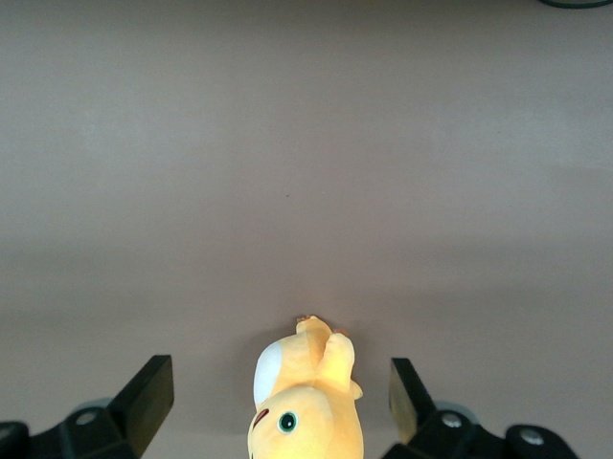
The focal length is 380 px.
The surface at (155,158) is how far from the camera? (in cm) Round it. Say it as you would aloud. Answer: fifty-three centimetres
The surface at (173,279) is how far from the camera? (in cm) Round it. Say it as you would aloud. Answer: fifty-five centimetres
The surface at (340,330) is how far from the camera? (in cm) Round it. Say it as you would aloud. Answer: fifty-seven centimetres
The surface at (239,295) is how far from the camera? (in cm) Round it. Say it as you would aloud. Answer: fifty-five centimetres
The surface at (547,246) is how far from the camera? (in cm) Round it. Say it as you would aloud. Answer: fifty-four centimetres
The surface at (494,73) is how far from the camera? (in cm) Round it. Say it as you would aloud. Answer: fifty-one centimetres
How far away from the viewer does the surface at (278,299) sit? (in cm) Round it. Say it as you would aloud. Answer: fifty-five centimetres
